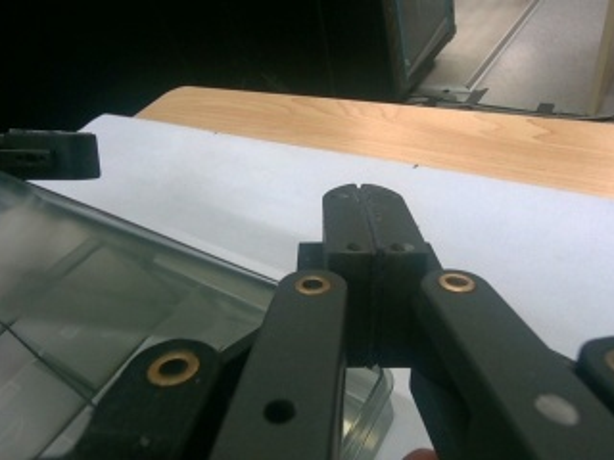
Q: Is it more than 6.9 inches from the camera to point column 283, row 123?
A: yes
Q: Estimate how far point column 378, row 436 lies from point column 515, row 165 in the physical scene. Tell me briefly.
A: approx 8.2 inches
Q: Point column 517, row 39 or point column 378, row 436, farther from camera? Answer in a sentence.
A: Point column 517, row 39 is farther.
Q: Would point column 607, row 52 be farther from the viewpoint than point column 515, row 165?
A: yes
Q: Which is closer to where the photo was taken from, point column 534, row 121 or point column 304, row 39? Answer in a sentence.
A: Point column 534, row 121 is nearer.
Q: If you measured straight from point column 534, row 121 to point column 517, row 39 with a ruler, what would you get? Tell me briefly.
A: Straight line: 71.4 inches.
